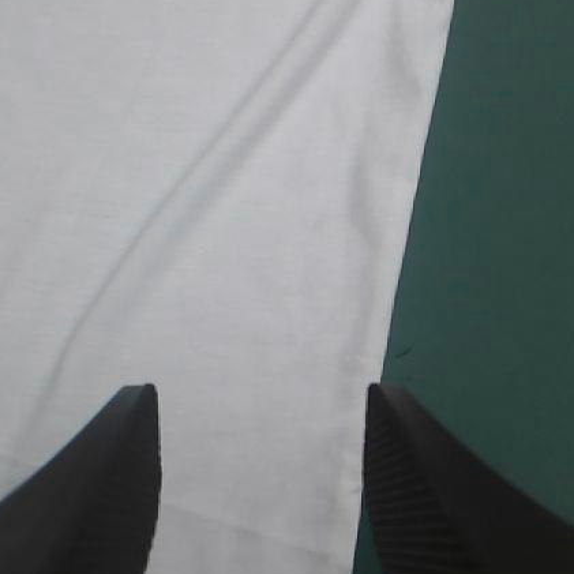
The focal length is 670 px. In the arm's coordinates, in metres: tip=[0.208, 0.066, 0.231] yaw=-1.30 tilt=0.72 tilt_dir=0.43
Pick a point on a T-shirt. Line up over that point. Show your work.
T-shirt: at (89, 165)
Spot straight below the gripper: (304, 471)
Gap right in the picture ≈ -0.098 m
Gap up in the picture ≈ 0.135 m
Picture right, in the arm's axes = (cos(yaw), sin(yaw)) = (cos(-1.30), sin(-1.30)) = (0.267, -0.964)
Picture up, in the arm's axes = (-sin(yaw), cos(yaw)) = (0.964, 0.267)
Move = gap right * picture right + gap up * picture up = -0.098 * (0.267, -0.964) + 0.135 * (0.964, 0.267) = (0.104, 0.131) m
Goal = tip + move = (0.208, 0.066) + (0.104, 0.131) = (0.312, 0.197) m
Length of the move = sqrt(0.104^2 + 0.131^2) = 0.167 m
Lined up before the move (within 0.02 m)? 0.167 >= 0.02, so no
